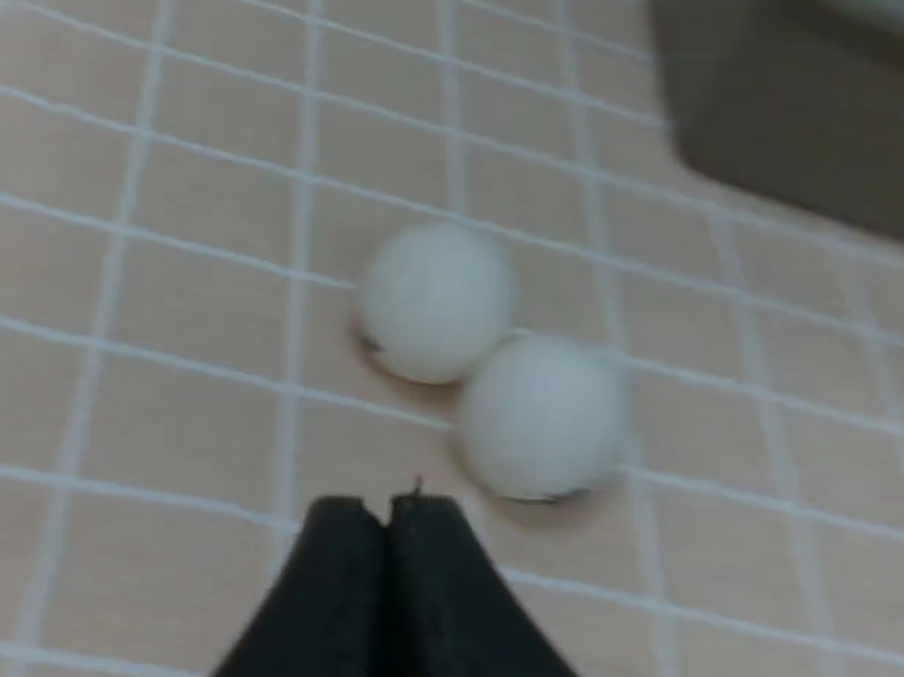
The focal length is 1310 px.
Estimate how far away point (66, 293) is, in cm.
30.5
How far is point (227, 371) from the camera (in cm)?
30.6
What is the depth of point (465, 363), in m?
0.310
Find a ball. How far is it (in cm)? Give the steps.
Location: (438, 296)
Edge pixels: (411, 378), (461, 228)
Apparent size = sqrt((461 - 411)^2 + (378 - 228)^2) = 158 px
Real size ≈ 3.8 cm
Distance from the camera = focal length * real size / apparent size = 1310 * 3.8 / 158 = 31.5 cm
